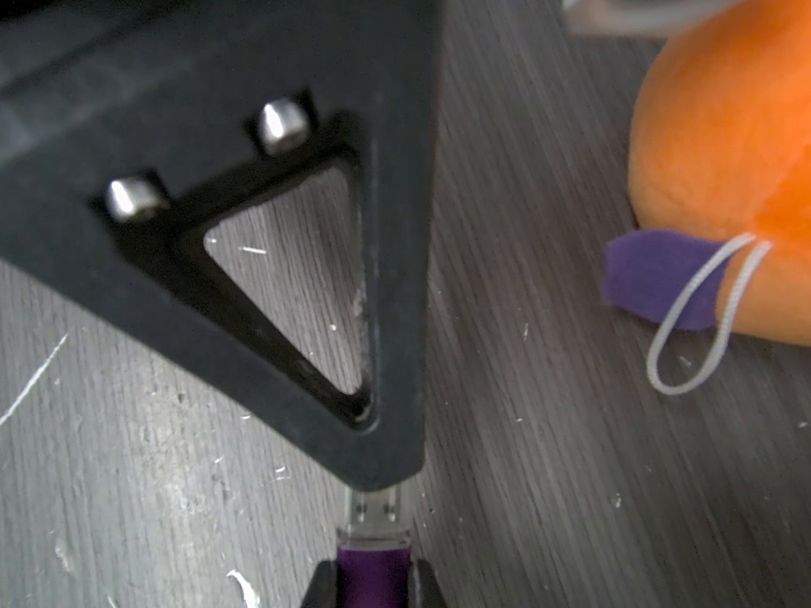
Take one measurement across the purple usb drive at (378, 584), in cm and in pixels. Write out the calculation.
Real size ≈ 1.5 cm
Endpoints: (339, 584), (407, 584)
Size in the image = 407 - 339 = 68 px
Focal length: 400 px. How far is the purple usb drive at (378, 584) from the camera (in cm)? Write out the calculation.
Depth = focal length * real size / size in the image = 400 * 1.5 / 68 = 8.8 cm
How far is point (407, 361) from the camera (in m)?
0.067
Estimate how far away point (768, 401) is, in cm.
13.6
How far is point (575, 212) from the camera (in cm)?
15.1
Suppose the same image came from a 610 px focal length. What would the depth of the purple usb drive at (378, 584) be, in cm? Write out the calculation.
Depth = focal length * real size / size in the image = 610 * 1.5 / 68 = 13.5 cm
